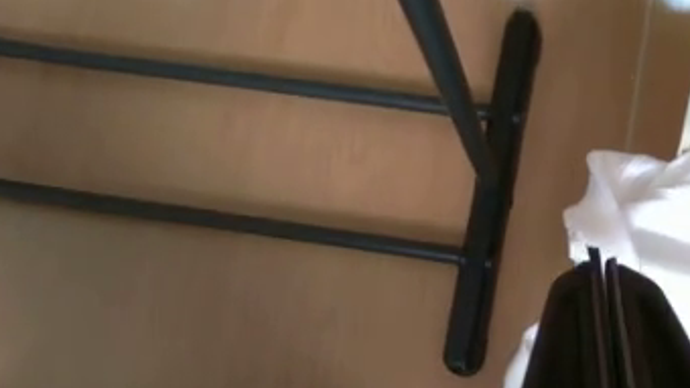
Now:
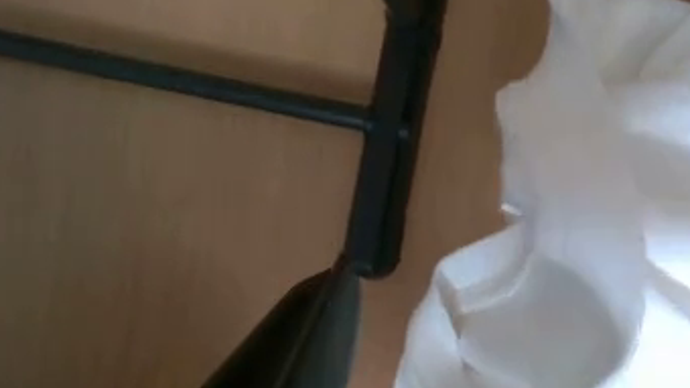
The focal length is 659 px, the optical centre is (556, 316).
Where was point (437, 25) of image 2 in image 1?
[510, 187]
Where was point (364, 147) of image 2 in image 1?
[458, 277]
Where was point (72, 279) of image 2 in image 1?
[238, 384]
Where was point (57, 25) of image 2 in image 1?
[244, 204]
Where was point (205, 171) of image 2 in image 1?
[341, 300]
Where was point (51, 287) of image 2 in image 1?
out of view
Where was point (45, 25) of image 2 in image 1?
[236, 204]
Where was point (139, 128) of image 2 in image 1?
[294, 272]
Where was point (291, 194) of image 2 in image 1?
[402, 314]
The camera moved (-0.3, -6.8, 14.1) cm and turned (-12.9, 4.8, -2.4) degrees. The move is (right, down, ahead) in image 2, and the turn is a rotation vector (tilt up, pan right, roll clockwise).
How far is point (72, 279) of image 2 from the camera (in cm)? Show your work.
In image 1: (238, 384)
Lens distortion: too large to triangulate
Depth by eye: about 53.7 cm
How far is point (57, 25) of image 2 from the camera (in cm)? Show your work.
In image 1: (244, 204)
Lens distortion: too large to triangulate
Depth by eye: about 51.6 cm
